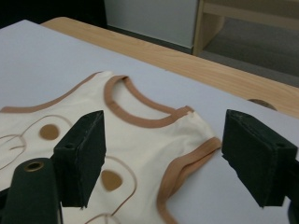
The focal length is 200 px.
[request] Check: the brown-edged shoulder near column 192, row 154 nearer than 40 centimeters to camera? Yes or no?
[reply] Yes.
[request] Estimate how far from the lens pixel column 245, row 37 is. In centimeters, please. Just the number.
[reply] 168.0
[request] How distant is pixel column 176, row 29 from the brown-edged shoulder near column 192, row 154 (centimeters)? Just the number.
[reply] 128.9
